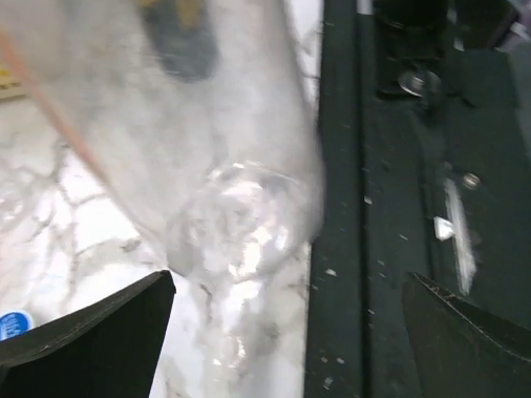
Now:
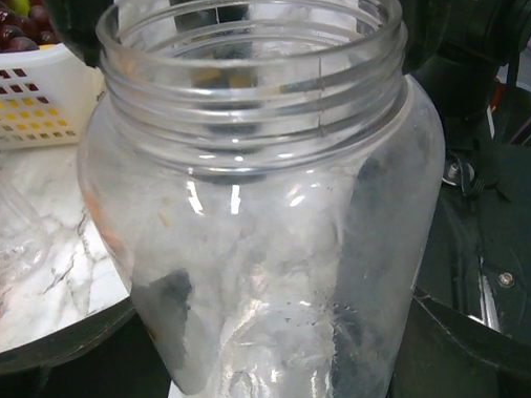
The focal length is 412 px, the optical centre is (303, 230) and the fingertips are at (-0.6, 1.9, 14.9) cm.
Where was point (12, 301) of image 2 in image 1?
[1, 251]
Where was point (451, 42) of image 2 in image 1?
out of view
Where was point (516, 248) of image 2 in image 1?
[481, 150]
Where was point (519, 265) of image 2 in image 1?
[483, 166]
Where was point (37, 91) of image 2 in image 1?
out of view
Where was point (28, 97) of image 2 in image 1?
out of view
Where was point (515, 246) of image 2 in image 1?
[480, 149]
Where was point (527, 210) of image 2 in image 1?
[490, 113]
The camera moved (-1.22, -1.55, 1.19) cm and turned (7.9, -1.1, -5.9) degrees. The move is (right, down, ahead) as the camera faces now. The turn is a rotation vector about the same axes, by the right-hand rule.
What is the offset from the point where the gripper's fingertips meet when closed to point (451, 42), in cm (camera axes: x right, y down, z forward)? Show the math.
In image 1: out of view, so can't triangulate
Estimated depth ≈ 30.4 cm
Right of the camera ≈ 11.1 cm
Down from the camera ≈ -14.0 cm
Offset = (right, down, depth) - fingertips = (11.1, -14.0, 30.4) - (-0.6, 1.9, 14.9) = (11.7, -15.9, 15.5) cm
Is that point where the fingertips would close? no
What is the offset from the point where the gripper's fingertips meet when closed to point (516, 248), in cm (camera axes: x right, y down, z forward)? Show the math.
In image 1: (481, 150)
Lens distortion: small
Corrected for the turn = (481, 150) rotated by (-7.9, 1.1, 5.9) degrees = (492, 226)
Disparity in x = 492 - 516 = -24 px
Pixels from centre = 492 - 303 = 189 px
Depth = (focal length × move right - pixels from centre × move ahead) / disparity = (412 × (-1.22) - 189 × 1.19) / (-24) = (-502.64 - 224.91) / (-24) = -727.55 / (-24) = 30.3 cm
Right of the camera ≈ 15.9 cm
Down from the camera ≈ 1.3 cm
Offset = (right, down, depth) - fingertips = (15.9, 1.3, 30.3) - (-0.6, 1.9, 14.9) = (16.5, -0.6, 15.4) cm
Is that point where the fingertips would close? no
